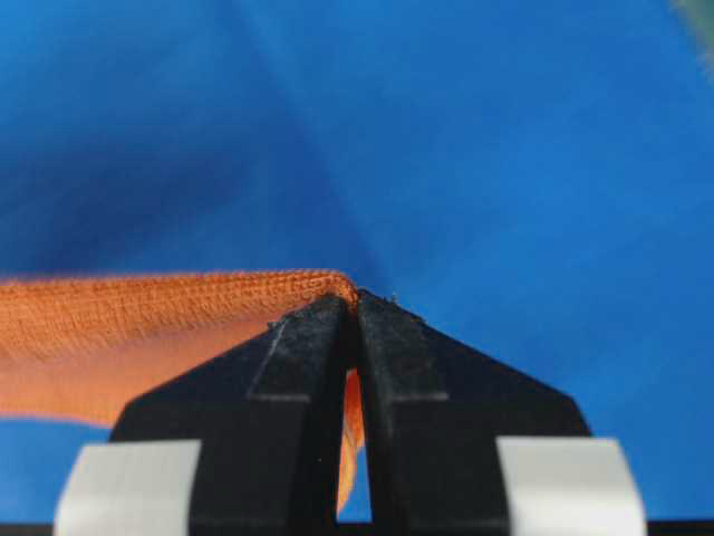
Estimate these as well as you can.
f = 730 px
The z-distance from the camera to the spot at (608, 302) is 30.2 cm.
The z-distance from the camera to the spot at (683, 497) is 28.3 cm.
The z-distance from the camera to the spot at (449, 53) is 33.2 cm.
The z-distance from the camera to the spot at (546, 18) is 33.5 cm.
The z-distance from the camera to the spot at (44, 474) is 28.4 cm.
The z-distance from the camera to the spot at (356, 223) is 31.3 cm.
